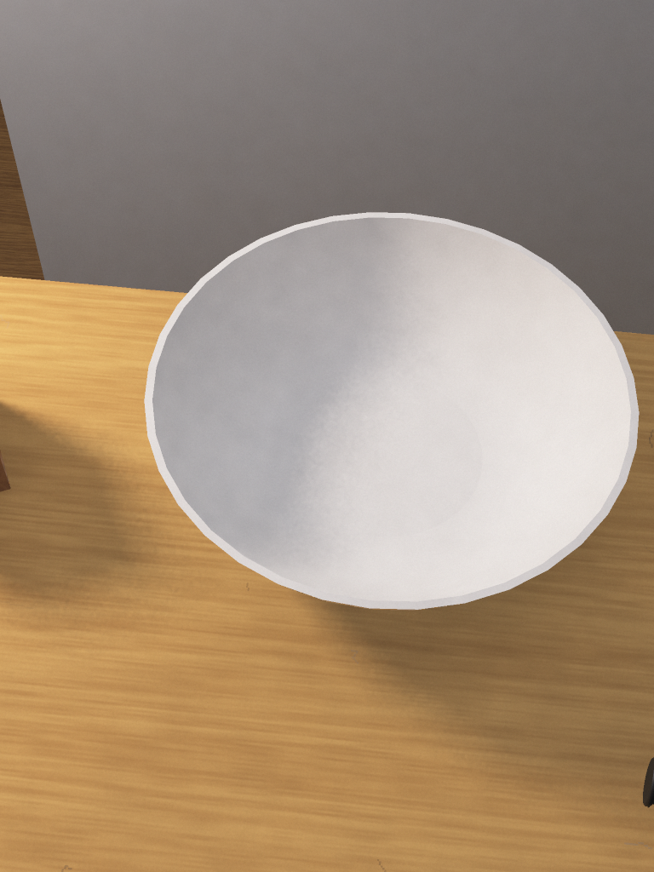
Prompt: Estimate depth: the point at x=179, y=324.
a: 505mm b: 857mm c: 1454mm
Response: a

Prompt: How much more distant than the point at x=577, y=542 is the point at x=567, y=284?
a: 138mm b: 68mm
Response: b

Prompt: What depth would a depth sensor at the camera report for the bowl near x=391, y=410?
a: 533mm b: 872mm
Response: a

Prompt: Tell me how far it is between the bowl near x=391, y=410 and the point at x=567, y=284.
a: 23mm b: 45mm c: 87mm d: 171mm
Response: c

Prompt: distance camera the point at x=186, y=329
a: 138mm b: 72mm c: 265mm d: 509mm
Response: d

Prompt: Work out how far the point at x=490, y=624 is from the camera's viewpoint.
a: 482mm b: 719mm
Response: a

